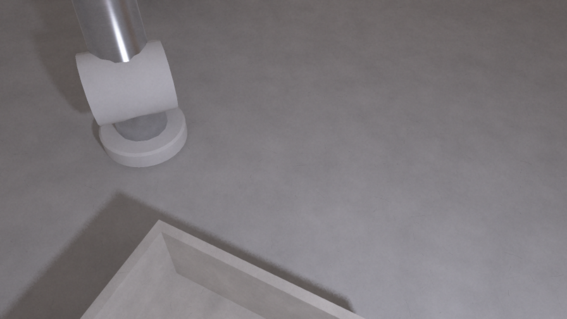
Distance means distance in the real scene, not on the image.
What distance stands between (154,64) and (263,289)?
13.66 inches

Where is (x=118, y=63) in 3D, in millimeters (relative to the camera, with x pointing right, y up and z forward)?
(-231, 134, 534)

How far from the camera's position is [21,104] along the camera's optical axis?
0.712 meters

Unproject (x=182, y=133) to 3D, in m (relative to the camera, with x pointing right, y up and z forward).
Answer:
(-0.172, 0.045, 0.651)

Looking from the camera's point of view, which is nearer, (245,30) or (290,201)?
(290,201)

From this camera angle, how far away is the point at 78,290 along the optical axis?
0.504 meters

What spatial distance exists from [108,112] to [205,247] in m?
0.261

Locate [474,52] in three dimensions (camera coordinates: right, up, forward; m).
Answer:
(0.460, 0.256, 0.917)

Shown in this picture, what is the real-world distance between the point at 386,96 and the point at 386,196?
0.255m

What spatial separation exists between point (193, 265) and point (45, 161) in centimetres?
35.1

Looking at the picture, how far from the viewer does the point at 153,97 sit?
0.558 metres

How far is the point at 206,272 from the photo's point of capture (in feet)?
1.530

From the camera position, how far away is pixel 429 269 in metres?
0.554

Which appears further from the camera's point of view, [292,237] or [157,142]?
[157,142]

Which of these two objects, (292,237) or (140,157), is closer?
(292,237)

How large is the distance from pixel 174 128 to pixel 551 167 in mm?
680

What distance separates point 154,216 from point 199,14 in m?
0.578

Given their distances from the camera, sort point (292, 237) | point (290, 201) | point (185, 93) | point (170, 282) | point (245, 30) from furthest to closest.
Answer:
point (245, 30), point (185, 93), point (290, 201), point (292, 237), point (170, 282)

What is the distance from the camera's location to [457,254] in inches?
22.55

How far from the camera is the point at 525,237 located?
1.967 ft

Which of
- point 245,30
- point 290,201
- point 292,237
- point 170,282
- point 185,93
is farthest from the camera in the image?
point 245,30

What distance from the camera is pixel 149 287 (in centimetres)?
46.0

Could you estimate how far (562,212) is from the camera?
0.634 m
